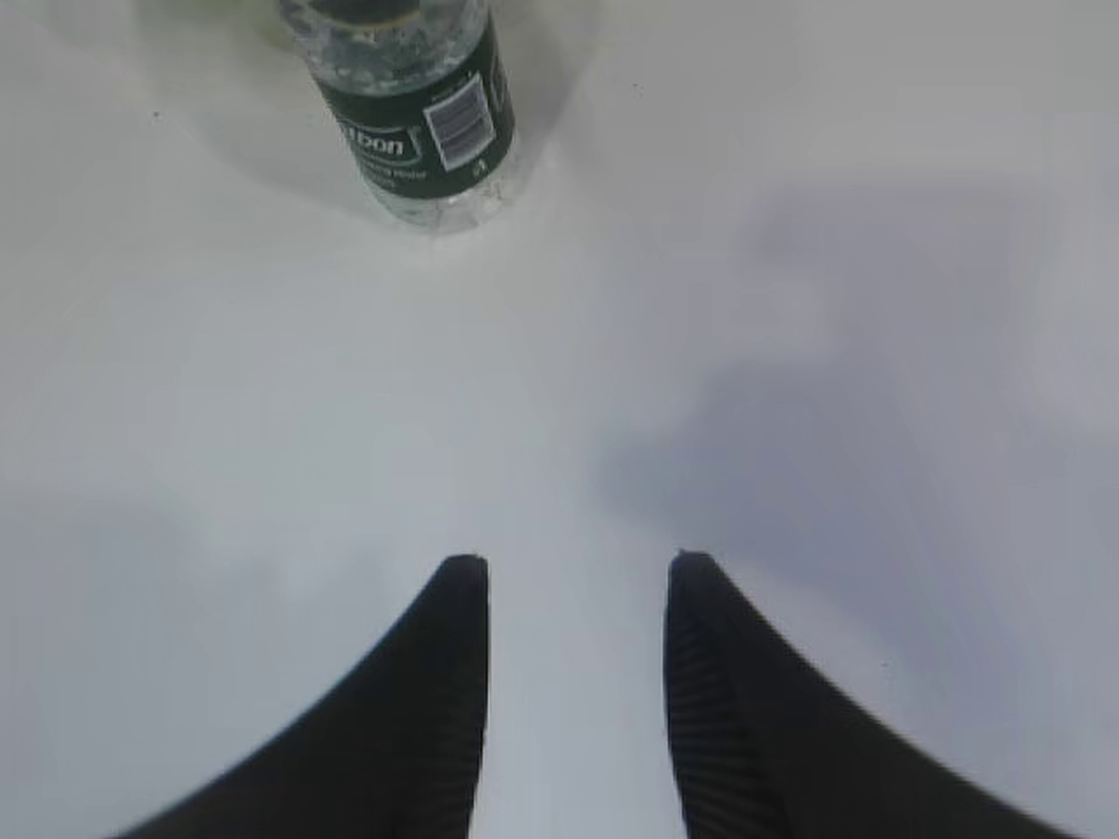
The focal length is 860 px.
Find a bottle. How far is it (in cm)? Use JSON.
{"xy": [410, 74], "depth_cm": 24.4}
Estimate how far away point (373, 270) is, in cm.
32.3
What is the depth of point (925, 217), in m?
0.308
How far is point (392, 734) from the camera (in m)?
0.075
